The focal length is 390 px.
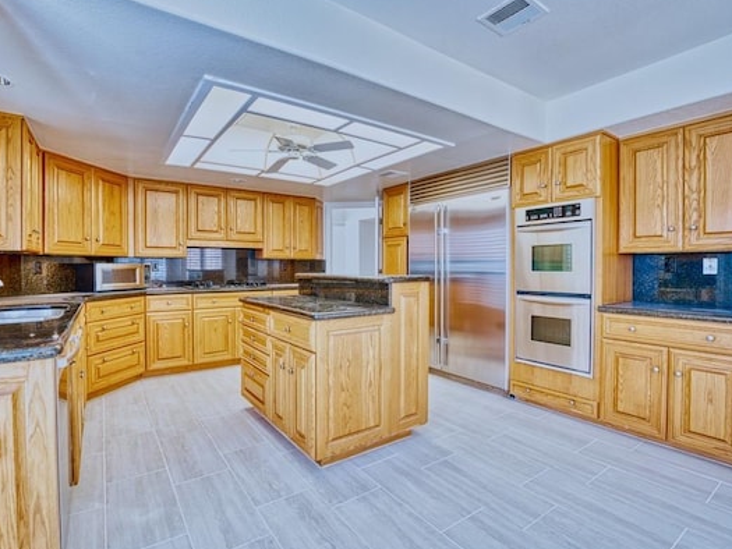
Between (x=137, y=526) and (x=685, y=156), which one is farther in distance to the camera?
(x=685, y=156)

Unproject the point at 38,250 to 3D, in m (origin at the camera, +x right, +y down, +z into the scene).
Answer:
(-2.63, -0.19, 2.99)

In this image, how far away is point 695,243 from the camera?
9.00ft

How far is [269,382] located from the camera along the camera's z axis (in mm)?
2706

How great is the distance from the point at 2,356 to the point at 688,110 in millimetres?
3753

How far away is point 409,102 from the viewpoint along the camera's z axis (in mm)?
2376

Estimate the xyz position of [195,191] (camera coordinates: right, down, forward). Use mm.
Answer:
(-2034, -986, 4535)

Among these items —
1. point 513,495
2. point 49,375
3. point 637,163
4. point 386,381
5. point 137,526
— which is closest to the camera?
point 49,375

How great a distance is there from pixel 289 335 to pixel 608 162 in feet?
8.82

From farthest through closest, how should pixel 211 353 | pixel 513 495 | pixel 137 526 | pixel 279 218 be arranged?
pixel 279 218 → pixel 211 353 → pixel 513 495 → pixel 137 526

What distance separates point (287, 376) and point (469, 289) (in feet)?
7.02

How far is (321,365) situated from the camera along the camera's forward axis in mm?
2247

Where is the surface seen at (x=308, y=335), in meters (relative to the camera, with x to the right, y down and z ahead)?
(-0.34, 0.35, 2.25)

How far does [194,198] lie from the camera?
452 cm

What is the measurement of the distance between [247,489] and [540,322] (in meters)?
2.56

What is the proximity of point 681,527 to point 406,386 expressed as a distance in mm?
1490

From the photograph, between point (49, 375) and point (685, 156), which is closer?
point (49, 375)

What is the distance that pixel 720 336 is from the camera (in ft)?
7.96

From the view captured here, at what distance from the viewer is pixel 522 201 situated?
11.3ft

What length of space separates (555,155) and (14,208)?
4.00m

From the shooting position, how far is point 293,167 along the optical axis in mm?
3938

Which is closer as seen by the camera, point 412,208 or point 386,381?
point 386,381

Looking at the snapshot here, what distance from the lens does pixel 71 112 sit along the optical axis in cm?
240
